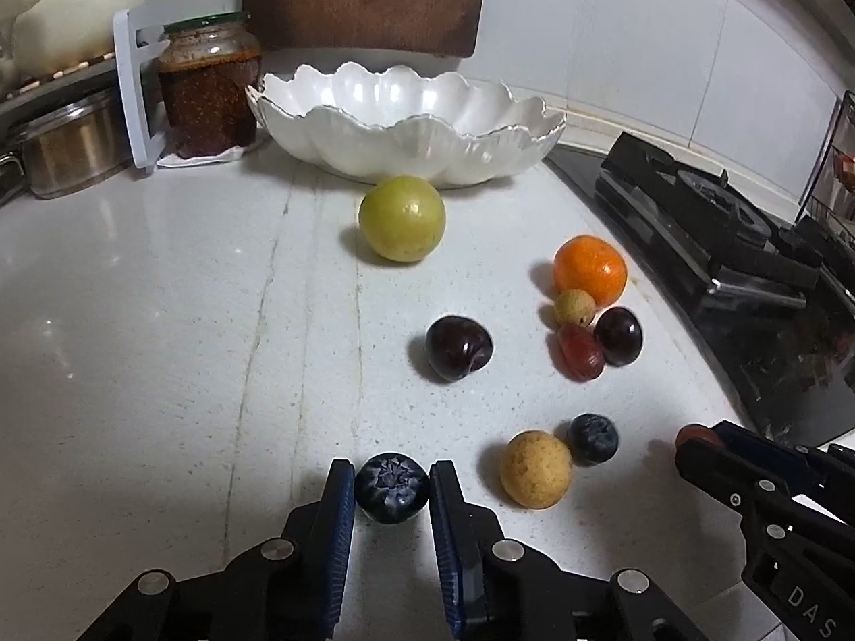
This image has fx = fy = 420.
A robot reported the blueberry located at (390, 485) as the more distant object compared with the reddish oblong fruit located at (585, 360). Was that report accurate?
no
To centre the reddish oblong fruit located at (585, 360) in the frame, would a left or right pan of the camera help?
right
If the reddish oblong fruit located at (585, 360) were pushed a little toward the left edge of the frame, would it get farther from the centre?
no
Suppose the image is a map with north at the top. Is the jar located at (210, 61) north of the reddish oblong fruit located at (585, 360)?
yes
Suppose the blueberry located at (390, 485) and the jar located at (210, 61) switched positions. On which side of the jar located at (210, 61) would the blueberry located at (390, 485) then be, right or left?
left
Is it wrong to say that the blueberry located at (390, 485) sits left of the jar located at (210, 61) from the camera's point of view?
yes
